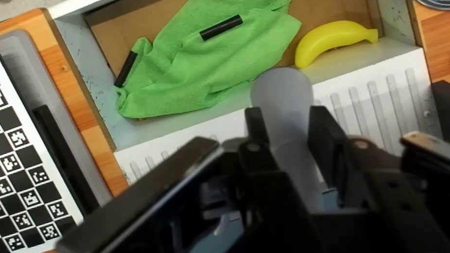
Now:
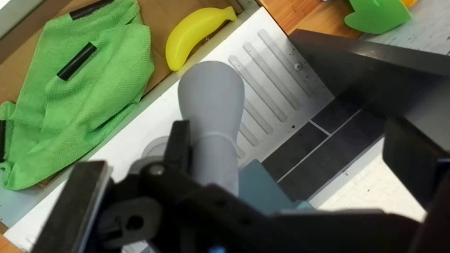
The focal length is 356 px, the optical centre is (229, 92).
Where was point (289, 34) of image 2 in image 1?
[433, 82]
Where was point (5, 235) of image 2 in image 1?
[114, 154]
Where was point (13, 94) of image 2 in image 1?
[151, 33]
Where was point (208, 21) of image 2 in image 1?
[349, 35]
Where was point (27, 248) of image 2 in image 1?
[128, 174]
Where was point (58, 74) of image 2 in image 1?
[201, 32]
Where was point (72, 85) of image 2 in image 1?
[206, 46]
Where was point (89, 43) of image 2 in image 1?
[237, 15]
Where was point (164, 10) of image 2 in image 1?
[311, 8]
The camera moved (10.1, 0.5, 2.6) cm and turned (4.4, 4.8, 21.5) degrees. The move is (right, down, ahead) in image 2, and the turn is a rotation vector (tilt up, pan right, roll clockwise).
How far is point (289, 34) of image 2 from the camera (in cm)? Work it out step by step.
Same point in image 1: (433, 82)
Lens distortion: small
Without the rotation = (433, 82) rotated by (-4.4, -4.8, -21.5) degrees = (383, 43)
Shift in x = 383 - 289 = 94 px
Pixels from centre = 383 - 229 = 154 px
Depth = (focal length · move right - pixels from centre · move ahead) / shift = (356 · 10.1 - 154 · 2.6) / 94 = (3595.6 - 400.4) / 94 = 3195.2 / 94 = 34.0 cm
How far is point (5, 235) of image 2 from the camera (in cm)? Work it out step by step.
Same point in image 1: (114, 154)
Lens distortion: small
Without the rotation = (114, 154) rotated by (-4.4, -4.8, -21.5) degrees = (116, 230)
Shift in x = 116 - 5 = 111 px
Pixels from centre = 116 - 229 = -113 px
Depth = (focal length · move right - pixels from centre · move ahead) / shift = (356 · 10.1 - (-113) · 2.6) / 111 = (3595.6 - (-293.8)) / 111 = 3889.4 / 111 = 35.0 cm
